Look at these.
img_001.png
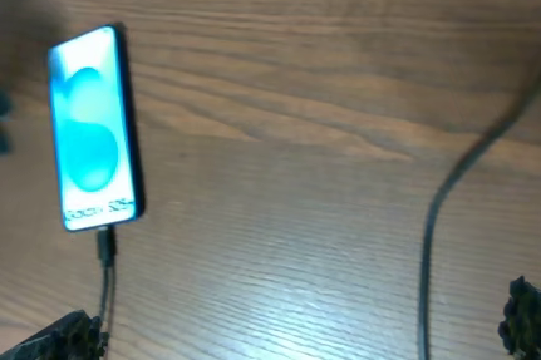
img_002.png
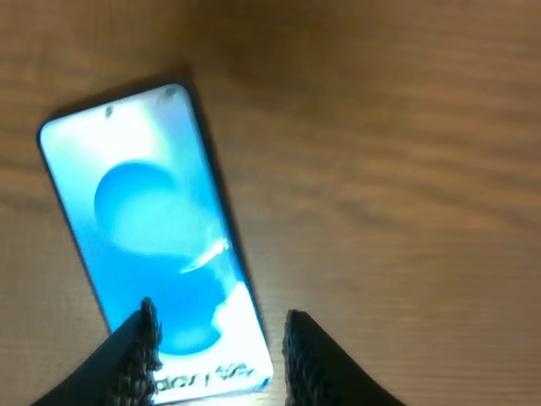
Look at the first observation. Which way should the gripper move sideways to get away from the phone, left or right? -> right
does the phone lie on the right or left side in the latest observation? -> left
